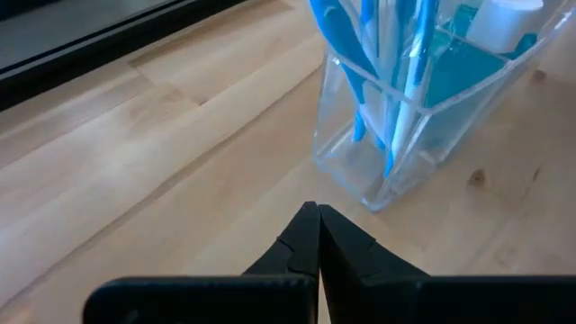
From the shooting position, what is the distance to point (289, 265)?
62mm

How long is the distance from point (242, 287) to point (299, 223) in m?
0.052

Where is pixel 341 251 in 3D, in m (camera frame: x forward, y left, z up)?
(0.071, -0.012, -0.021)

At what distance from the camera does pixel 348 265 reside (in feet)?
0.215

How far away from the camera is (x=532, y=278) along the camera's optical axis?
0.116 ft

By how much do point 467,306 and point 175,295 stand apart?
0.036m

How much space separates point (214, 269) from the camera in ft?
0.582

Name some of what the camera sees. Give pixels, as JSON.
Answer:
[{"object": "table", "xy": [261, 198]}]

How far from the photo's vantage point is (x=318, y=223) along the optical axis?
0.284ft

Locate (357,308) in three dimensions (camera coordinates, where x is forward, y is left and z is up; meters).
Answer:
(0.061, -0.014, -0.030)

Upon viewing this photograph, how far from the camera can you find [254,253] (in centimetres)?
18.5

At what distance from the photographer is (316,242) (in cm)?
7.4

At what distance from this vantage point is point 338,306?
0.248 ft

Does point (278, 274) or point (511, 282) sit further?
point (278, 274)

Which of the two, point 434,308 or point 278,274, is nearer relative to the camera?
point 434,308

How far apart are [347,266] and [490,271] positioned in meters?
0.174

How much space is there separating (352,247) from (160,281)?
0.156ft
